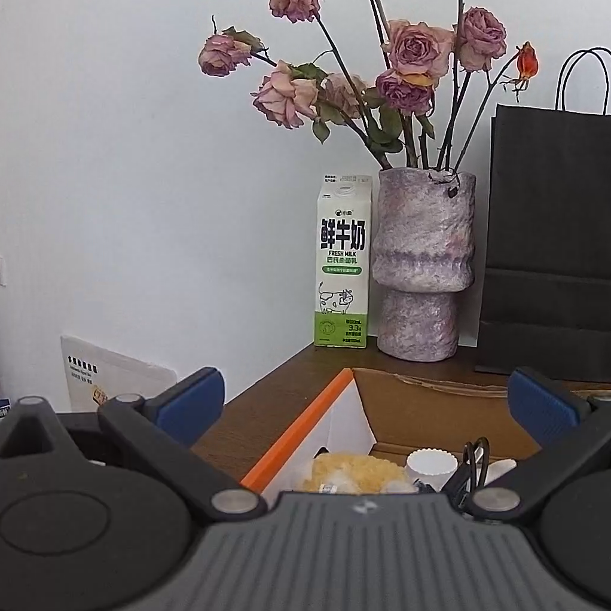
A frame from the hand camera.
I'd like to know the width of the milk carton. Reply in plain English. It measures about 7.1 centimeters.
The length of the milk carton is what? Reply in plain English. It comes to about 23.4 centimeters.
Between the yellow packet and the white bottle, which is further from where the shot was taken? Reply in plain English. The more distant is the white bottle.
